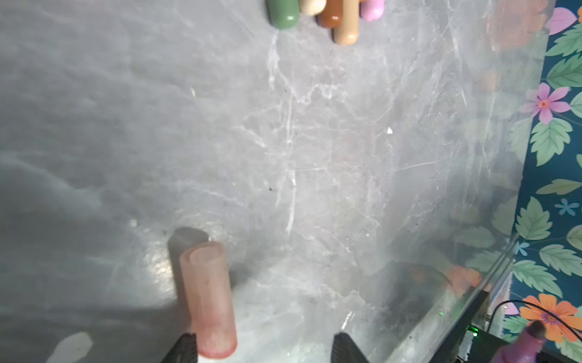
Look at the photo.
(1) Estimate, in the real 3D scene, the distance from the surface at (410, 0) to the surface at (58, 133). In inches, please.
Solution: 7.2 in
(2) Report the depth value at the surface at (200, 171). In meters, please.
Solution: 0.091 m
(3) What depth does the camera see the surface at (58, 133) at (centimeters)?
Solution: 6.3 cm
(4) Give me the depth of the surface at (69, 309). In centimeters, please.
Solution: 6.9 cm
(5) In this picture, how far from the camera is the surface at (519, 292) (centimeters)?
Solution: 59.1 cm
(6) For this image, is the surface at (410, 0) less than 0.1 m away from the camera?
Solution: no
